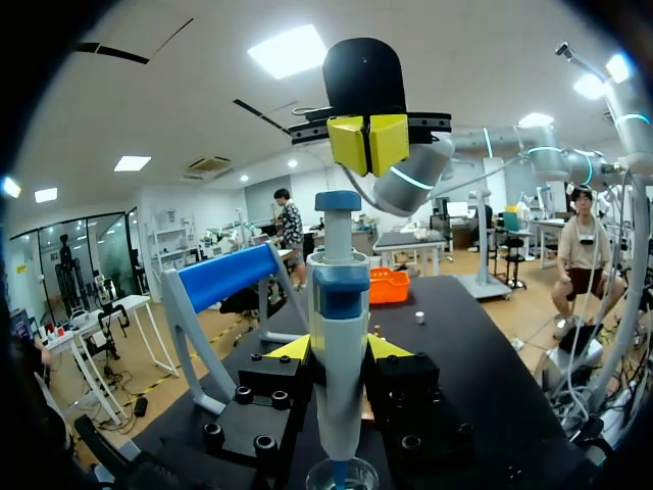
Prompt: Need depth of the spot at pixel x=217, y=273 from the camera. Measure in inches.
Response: The range from the camera to the spot at pixel x=217, y=273 is 12.6in.

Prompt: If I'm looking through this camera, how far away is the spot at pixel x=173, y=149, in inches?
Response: Measured from the camera, the spot at pixel x=173, y=149 is 91.2in away.

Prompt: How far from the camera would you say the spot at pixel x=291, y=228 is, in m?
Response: In this image, the depth of the spot at pixel x=291, y=228 is roughly 3.204m.

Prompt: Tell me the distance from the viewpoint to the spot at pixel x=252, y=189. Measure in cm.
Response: From the lens, the spot at pixel x=252, y=189 is about 600.9cm away.

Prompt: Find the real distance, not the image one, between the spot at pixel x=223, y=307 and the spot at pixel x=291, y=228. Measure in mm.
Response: Measured point to point, the spot at pixel x=223, y=307 and the spot at pixel x=291, y=228 are 1770mm apart.

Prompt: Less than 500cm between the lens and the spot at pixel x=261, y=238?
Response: Yes.

